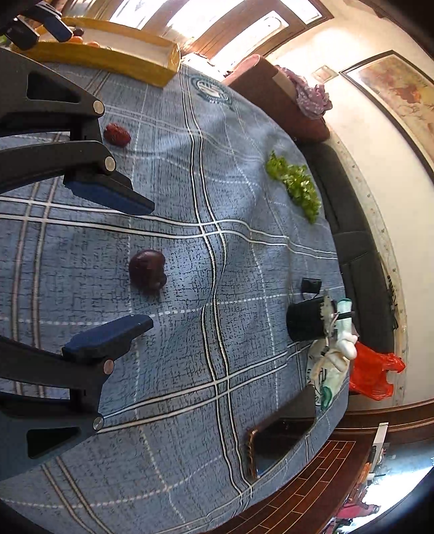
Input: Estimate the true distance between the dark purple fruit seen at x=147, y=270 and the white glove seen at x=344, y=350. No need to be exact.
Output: 258 millimeters
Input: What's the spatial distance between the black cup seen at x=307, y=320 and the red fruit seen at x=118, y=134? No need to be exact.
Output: 296 millimeters
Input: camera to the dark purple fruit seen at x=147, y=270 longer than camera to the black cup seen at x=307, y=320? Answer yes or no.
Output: no
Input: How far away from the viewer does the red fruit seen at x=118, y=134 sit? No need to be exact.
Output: 157 millimeters
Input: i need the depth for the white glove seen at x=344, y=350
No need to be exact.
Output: 203 millimeters
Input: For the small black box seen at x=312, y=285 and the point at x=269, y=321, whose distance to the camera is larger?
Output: the small black box seen at x=312, y=285
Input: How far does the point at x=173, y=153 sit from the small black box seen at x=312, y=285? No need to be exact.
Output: 261 millimeters
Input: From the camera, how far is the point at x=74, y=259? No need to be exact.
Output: 122 millimeters
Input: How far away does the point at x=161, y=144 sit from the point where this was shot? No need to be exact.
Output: 202 millimeters
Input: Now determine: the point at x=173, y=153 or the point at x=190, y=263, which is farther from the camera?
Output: the point at x=173, y=153
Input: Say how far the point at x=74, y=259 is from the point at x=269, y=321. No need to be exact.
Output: 198 millimeters
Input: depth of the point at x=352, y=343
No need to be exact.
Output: 208 millimeters
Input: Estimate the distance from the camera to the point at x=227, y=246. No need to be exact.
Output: 190 millimeters
